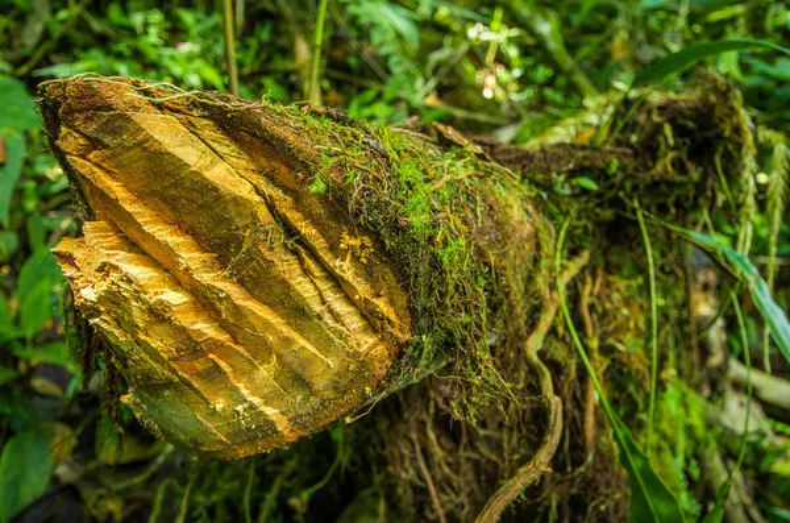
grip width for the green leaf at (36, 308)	3.9cm.
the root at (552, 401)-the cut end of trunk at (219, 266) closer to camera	The cut end of trunk.
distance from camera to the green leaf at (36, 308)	65.3cm.
